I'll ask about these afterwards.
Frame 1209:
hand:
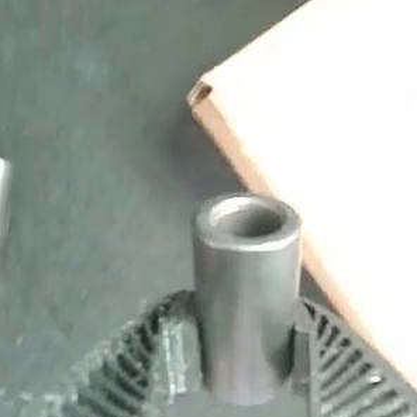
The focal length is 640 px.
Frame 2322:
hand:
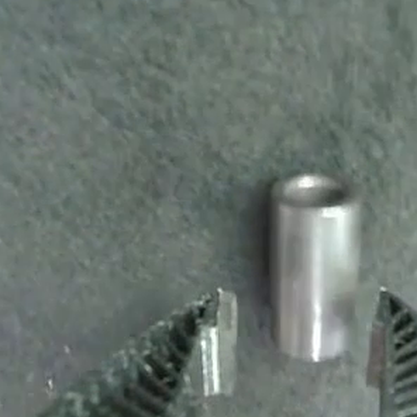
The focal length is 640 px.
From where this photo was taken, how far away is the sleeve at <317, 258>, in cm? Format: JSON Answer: {"estimate_cm": 13.4}
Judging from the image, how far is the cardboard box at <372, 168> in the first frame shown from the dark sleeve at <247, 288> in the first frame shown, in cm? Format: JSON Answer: {"estimate_cm": 12.3}
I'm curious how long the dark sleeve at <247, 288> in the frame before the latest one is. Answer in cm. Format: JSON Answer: {"estimate_cm": 4.1}
